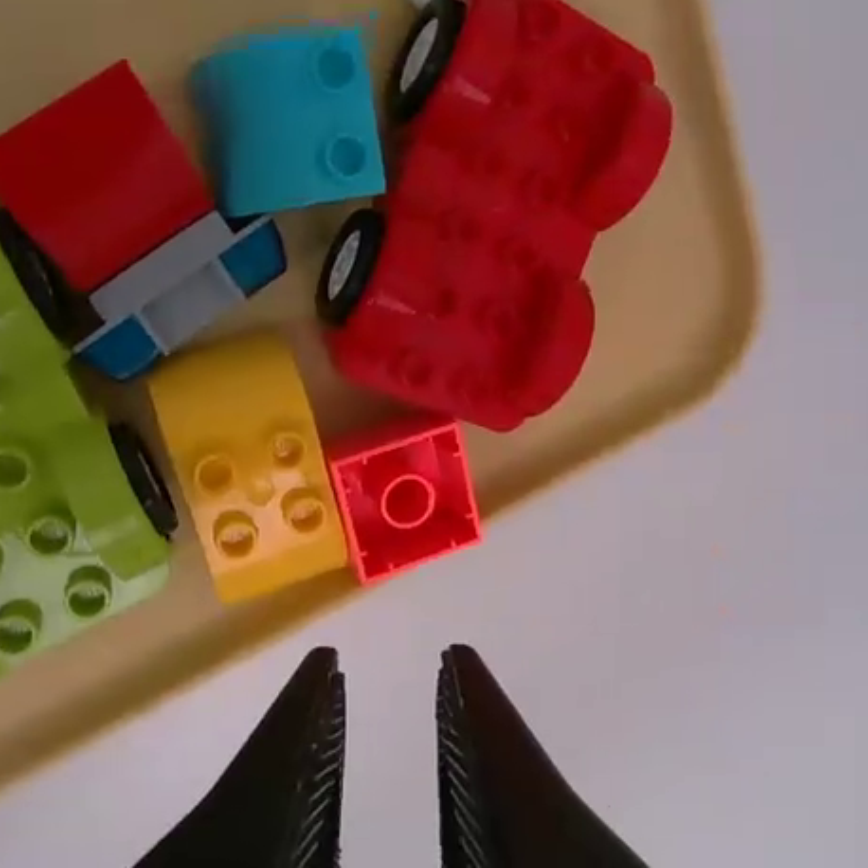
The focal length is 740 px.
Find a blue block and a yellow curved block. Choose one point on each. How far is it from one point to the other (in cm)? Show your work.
Blue block: at (283, 99), depth ≈ 14.1 cm
Yellow curved block: at (232, 408), depth ≈ 16.2 cm
Offset in the image plane ≈ 6.0 cm
Depth offset = 16.2 − 14.1 = 2.1 cm
Total distance = √(offset in the image plane² + depth offset²) = √(6.0² + 2.1²) = 6.4 cm
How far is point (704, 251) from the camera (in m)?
0.209
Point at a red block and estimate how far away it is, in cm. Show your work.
Position in the image: (93, 175)
Opposite edges: (23, 227), (169, 131)
Size in pixels = √((169 − 23)² + (227 − 131)²) = 175 px
Actual size ≈ 3.2 cm
Distance from the camera = focal length × actual size ÷ size in pixels = 740 × 3.2 ÷ 175 = 13.5 cm
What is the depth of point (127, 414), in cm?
17.0
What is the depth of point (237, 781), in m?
0.061
